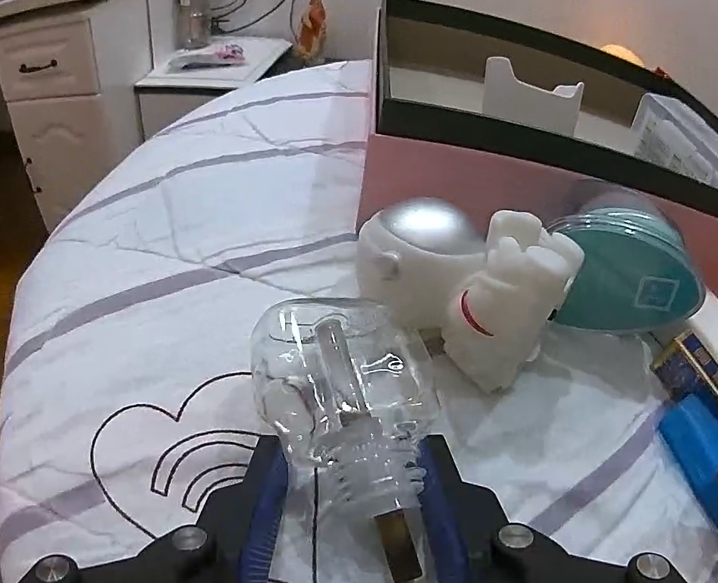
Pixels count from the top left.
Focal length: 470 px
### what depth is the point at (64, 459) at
approximately 4.1 in

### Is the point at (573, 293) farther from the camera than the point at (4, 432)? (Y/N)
Y

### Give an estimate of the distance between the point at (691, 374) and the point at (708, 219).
approximately 3.0 in

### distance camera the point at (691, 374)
approximately 5.6 in

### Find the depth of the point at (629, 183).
approximately 6.4 in

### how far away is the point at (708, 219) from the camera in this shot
approximately 6.5 in

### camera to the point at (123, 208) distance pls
approximately 7.0 in

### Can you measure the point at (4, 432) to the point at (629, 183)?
approximately 9.4 in

